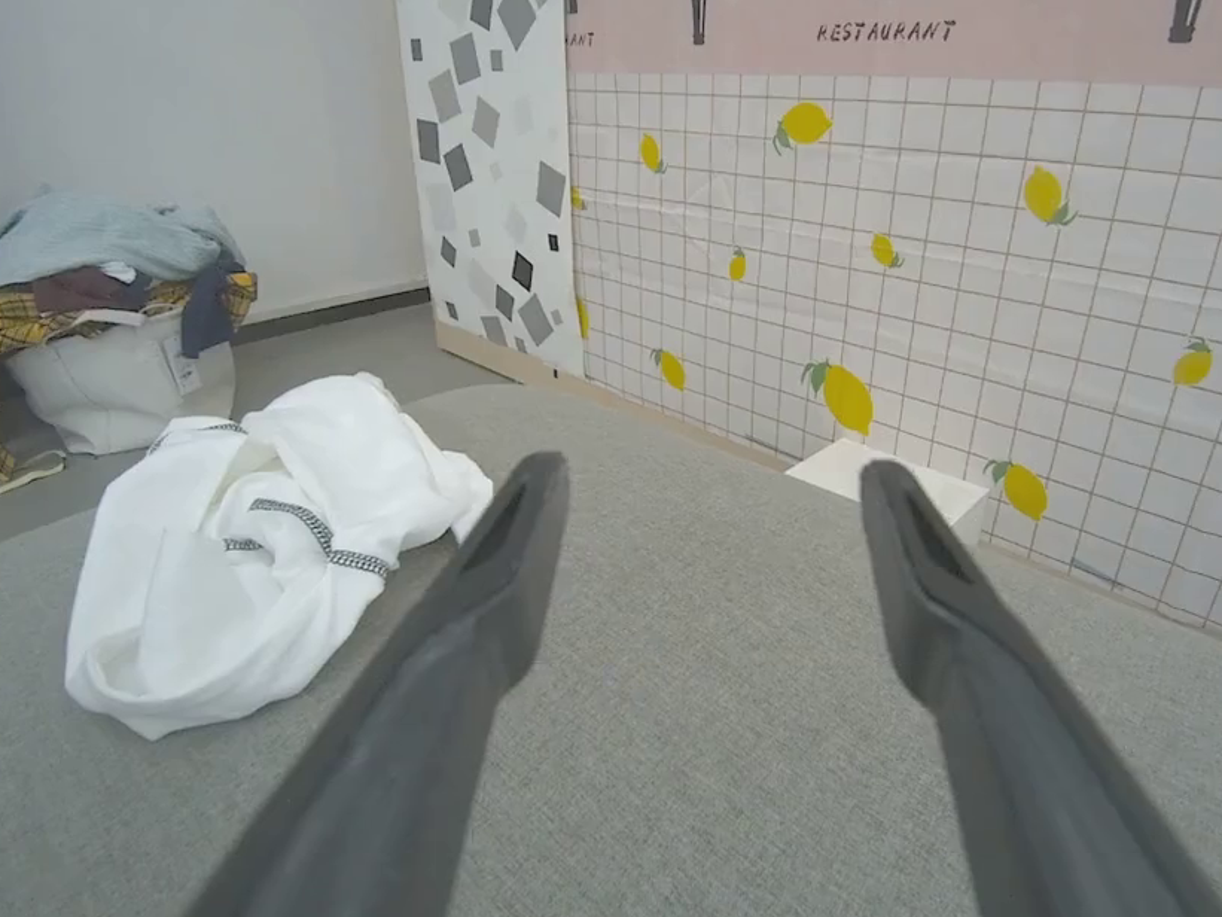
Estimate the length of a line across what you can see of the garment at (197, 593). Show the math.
Physical size ≈ 21.3 cm
Edge pixels: (81, 703), (397, 405)
Size in pixels = sqrt((397 - 81)^2 + (703 - 405)^2) = 434 px
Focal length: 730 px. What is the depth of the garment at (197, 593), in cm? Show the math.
Distance = focal length * physical size / size in pixels = 730 * 21.3 / 434 = 35.8 cm
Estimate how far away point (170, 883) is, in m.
0.246
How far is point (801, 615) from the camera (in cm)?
36.4
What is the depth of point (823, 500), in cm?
49.0
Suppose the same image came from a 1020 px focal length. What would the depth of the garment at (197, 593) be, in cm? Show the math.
Distance = focal length * physical size / size in pixels = 1020 * 21.3 / 434 = 50.1 cm
